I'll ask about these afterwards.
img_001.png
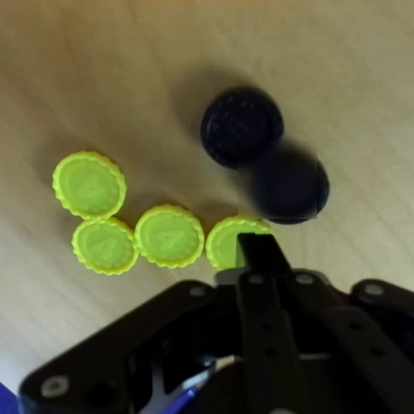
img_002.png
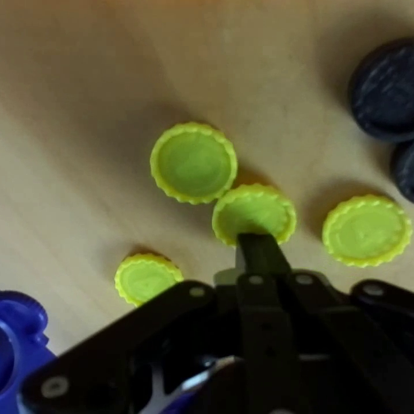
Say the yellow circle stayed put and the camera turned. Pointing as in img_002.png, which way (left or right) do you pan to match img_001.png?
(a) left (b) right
b
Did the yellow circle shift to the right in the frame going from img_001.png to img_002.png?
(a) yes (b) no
a
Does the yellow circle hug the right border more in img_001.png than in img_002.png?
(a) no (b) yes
a
